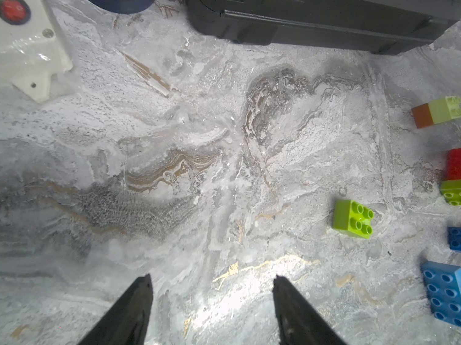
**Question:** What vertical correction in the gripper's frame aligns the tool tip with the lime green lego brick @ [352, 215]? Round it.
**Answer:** The up/down move of the end effector in its own frame that lines it up with the lime green lego brick @ [352, 215] is 5 cm down.

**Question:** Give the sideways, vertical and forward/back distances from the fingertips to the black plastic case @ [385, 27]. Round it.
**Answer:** I'd say 20 cm to the right, 12 cm up and 22 cm forward.

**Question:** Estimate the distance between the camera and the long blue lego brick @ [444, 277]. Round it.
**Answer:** Around 25 cm.

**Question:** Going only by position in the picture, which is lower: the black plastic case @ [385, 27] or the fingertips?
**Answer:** In the picture, the fingertips appear lower than the black plastic case @ [385, 27].

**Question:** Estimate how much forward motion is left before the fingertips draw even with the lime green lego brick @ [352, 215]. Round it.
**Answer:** 11 cm more.

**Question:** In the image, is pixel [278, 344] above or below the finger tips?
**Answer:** Pixel [278, 344] appears below the finger tips in the image.

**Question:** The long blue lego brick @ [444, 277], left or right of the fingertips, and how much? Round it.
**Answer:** That's 28 cm to the right.

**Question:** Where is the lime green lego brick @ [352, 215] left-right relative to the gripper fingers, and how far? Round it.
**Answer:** 15 cm to the right, roughly.

